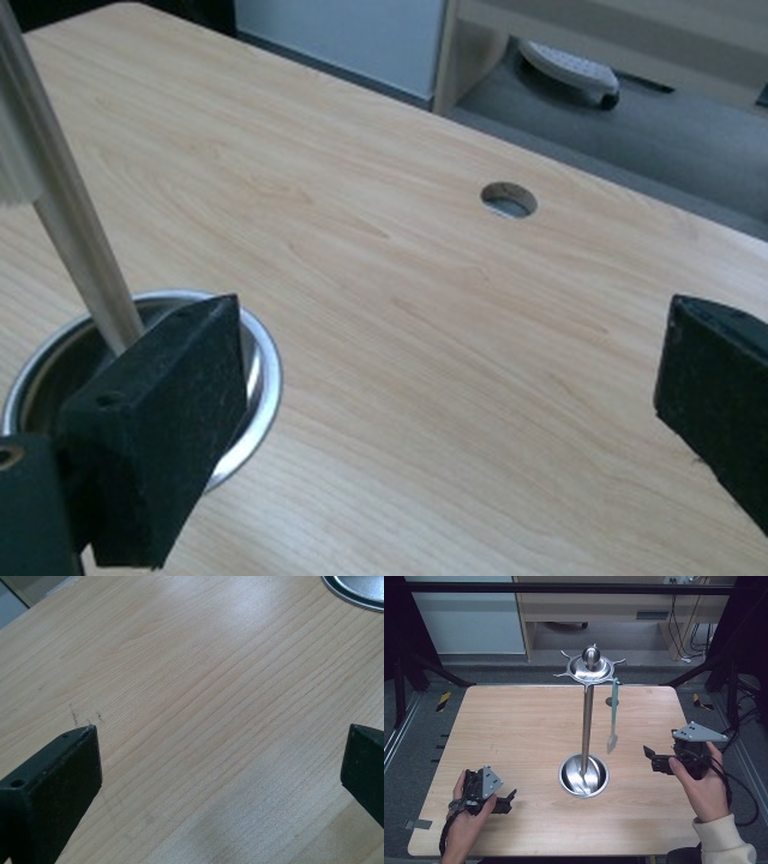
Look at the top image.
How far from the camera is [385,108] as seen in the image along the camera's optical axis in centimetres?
53.6

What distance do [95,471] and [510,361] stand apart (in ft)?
0.977

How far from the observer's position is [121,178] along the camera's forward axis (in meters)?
0.432

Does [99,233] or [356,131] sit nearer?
[99,233]

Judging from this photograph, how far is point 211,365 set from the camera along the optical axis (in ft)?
0.284

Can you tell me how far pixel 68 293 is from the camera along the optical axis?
351mm

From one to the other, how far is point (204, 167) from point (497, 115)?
4.748 ft

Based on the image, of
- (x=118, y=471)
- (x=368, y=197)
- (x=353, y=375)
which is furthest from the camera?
(x=368, y=197)

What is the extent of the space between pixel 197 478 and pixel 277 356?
247 millimetres

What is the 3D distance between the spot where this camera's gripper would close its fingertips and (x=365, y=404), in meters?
0.210

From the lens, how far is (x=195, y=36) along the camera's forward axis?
60.6 cm

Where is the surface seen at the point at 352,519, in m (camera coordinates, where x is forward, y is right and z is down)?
(0.267, -0.016, 0.118)

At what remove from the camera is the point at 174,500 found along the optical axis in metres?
0.074

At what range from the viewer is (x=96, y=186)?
1.391 feet

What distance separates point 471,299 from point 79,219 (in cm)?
24.6

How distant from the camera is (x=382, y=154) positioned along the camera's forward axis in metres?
0.482

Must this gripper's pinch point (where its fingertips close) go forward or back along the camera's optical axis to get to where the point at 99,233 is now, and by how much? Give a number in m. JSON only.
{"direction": "forward", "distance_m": 0.110}

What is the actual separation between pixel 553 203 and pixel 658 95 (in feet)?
6.040

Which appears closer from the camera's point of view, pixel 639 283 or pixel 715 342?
pixel 715 342

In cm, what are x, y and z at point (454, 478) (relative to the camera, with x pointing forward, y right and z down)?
(28.4, 3.9, 10.4)

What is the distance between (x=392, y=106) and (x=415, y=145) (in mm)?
71

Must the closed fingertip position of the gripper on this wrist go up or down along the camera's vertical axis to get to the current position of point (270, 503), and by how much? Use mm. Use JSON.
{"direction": "down", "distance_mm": 104}

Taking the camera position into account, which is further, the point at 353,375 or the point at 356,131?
the point at 356,131

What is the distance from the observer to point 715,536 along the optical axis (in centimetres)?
27.1

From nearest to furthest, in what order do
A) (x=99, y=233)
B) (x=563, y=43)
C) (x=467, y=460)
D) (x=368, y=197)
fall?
(x=99, y=233) < (x=467, y=460) < (x=368, y=197) < (x=563, y=43)

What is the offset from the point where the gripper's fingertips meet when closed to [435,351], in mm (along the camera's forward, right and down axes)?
(227, 20, 35)

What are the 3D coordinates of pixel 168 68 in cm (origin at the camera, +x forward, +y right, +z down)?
(55.5, -22.5, -23.1)
